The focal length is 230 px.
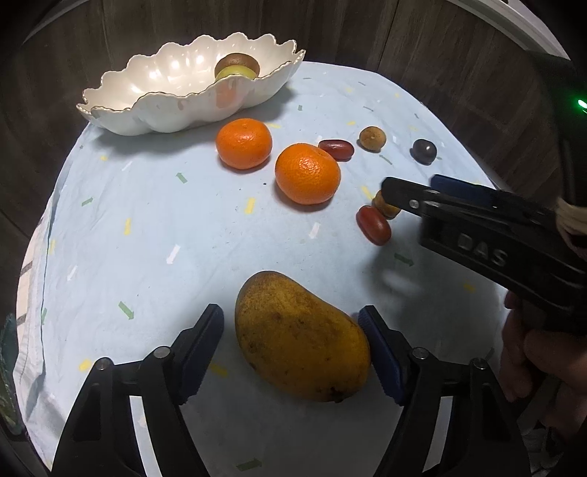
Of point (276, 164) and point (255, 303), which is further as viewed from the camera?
point (276, 164)

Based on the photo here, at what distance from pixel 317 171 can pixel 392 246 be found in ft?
0.250

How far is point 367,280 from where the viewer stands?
13.9 centimetres

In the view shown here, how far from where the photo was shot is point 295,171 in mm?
137

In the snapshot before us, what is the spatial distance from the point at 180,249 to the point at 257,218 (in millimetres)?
57

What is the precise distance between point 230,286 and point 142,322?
61mm

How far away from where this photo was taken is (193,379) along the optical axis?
6.9 cm

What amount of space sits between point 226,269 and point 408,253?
0.128m

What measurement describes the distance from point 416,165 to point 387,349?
207mm

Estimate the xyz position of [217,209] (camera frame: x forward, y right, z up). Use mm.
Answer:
(153, -52, 29)

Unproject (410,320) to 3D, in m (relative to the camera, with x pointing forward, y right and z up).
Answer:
(0.128, 0.079, -0.047)

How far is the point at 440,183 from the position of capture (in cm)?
15.4

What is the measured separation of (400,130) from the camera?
0.236 metres

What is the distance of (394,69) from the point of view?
1.123 ft

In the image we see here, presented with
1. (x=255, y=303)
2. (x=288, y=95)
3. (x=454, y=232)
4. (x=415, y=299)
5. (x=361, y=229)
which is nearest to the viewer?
(x=454, y=232)

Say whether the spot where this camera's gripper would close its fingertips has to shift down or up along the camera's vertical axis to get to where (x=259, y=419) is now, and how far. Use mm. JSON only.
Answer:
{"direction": "down", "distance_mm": 55}

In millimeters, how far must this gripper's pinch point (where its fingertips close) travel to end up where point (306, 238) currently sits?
48

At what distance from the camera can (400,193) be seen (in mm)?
123

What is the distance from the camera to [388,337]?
8.2 centimetres

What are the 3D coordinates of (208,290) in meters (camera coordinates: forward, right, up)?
(0.126, -0.049, -0.024)

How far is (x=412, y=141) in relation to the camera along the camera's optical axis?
0.227 metres

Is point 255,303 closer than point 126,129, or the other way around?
point 255,303

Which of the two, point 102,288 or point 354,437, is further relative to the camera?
point 102,288

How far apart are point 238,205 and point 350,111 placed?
202 millimetres

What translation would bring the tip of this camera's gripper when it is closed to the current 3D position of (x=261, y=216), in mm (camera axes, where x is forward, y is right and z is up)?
(24, -20, 58)

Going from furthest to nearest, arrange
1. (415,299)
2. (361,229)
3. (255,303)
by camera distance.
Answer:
(361,229) → (415,299) → (255,303)

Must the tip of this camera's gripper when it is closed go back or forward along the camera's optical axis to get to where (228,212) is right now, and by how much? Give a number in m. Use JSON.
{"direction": "forward", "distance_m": 0.023}
